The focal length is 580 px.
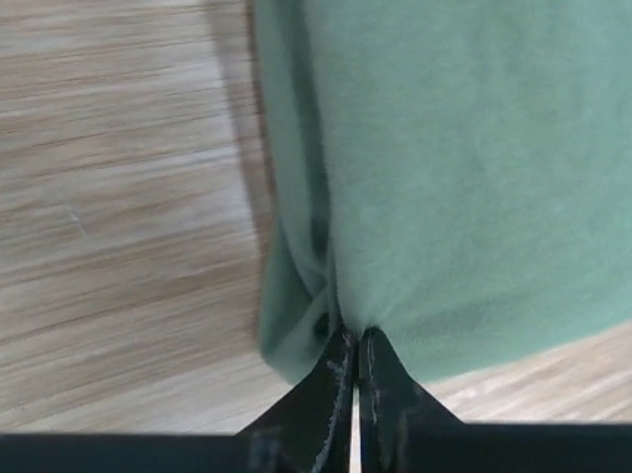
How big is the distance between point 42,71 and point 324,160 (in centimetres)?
6.0

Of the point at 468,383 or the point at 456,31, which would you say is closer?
the point at 456,31

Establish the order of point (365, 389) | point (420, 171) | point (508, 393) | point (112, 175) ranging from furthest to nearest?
point (508, 393) → point (420, 171) → point (112, 175) → point (365, 389)

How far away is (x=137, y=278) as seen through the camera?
0.14 metres

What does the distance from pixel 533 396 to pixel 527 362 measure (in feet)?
0.06

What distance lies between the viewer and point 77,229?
128mm

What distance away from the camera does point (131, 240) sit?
0.13 meters

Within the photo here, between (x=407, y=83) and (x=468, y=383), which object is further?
(x=468, y=383)

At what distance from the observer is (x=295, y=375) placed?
15.6cm

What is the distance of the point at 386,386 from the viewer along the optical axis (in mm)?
100

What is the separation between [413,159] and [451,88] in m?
0.02

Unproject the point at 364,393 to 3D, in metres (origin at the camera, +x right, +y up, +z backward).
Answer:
(0.009, -0.028, -0.101)

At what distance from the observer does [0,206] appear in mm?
121

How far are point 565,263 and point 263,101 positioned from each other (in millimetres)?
106

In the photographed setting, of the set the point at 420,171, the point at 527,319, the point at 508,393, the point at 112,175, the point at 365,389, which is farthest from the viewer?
the point at 508,393

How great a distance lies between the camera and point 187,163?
0.13m

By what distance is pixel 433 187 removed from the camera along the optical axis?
0.496 ft

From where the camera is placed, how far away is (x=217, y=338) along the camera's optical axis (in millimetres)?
148

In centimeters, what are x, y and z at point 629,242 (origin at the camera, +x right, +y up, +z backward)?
(10.5, -0.2, -18.5)

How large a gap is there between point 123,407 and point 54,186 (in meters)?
0.06

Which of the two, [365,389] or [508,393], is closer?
[365,389]

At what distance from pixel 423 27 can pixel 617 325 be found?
143 millimetres

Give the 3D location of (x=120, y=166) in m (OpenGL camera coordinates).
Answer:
(-0.041, 0.015, -0.128)
